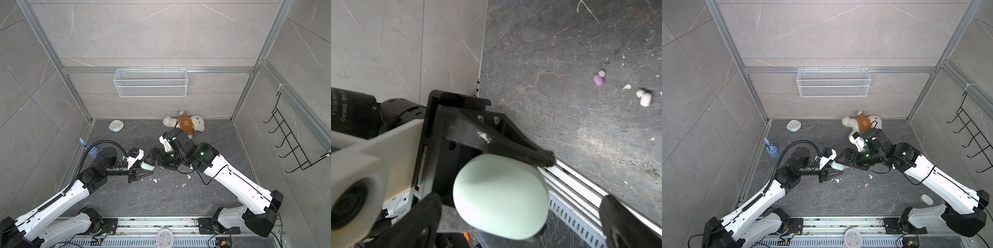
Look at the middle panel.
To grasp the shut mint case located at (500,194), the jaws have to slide left.
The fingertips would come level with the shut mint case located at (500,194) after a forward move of 0.9 cm.
